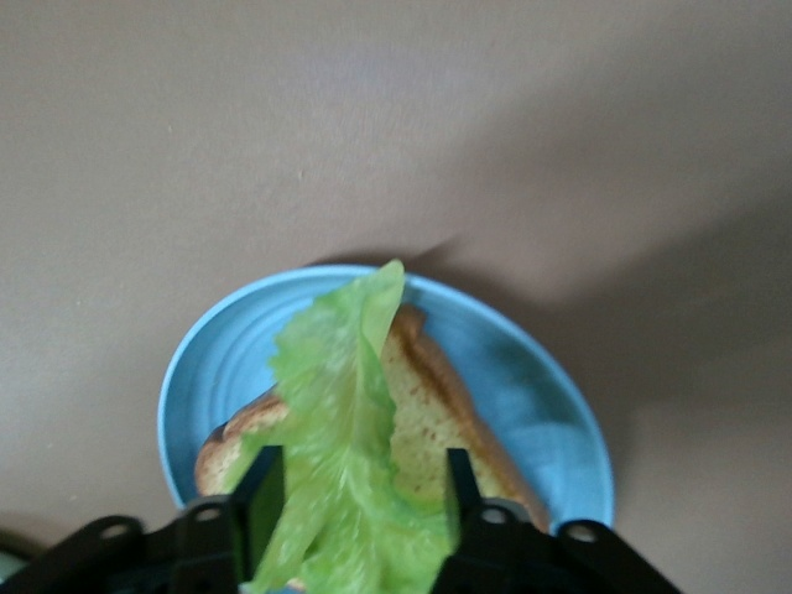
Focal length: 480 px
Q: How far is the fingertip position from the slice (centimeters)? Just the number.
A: 3.7
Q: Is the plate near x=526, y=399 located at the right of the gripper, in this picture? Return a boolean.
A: true
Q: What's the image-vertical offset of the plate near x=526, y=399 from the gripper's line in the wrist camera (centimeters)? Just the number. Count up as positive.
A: +1.6
